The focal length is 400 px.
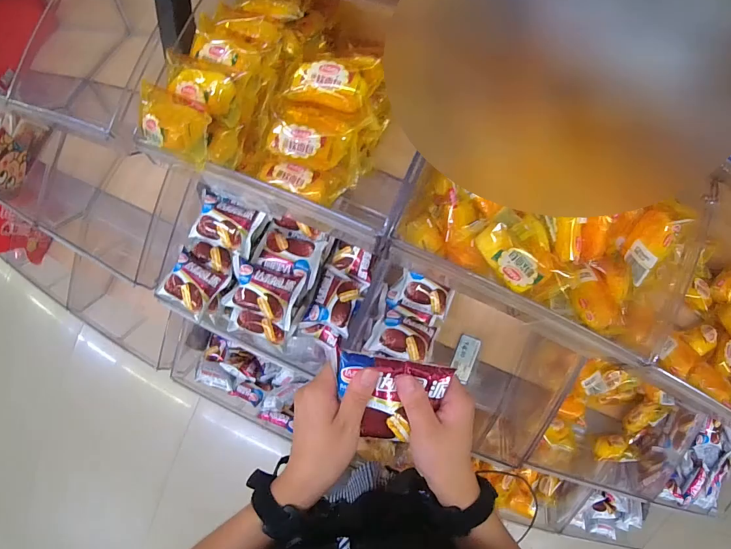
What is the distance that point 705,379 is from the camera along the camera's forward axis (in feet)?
1.337

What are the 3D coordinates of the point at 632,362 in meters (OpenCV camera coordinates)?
(0.276, 0.085, 0.341)

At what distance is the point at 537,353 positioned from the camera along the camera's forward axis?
649 millimetres

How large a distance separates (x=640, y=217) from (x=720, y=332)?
11.91 inches

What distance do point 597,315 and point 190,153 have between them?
1.468ft

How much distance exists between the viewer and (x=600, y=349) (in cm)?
34.5

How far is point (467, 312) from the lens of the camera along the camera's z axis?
67.5 centimetres

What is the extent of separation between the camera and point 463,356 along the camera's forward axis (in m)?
0.661

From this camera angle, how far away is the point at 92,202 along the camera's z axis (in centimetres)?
70.6

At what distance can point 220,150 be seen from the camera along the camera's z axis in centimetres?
38.7

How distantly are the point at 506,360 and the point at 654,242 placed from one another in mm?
370

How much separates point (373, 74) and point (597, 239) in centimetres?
31.1

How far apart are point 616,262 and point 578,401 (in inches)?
12.76

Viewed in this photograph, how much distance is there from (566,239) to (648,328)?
19.4cm

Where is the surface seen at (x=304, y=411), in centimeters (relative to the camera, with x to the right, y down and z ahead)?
(-4.7, 10.4, 29.2)

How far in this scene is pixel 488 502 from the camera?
11.17 inches

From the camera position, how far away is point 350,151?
395mm

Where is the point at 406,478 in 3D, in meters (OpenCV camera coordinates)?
(0.036, 0.185, 0.330)
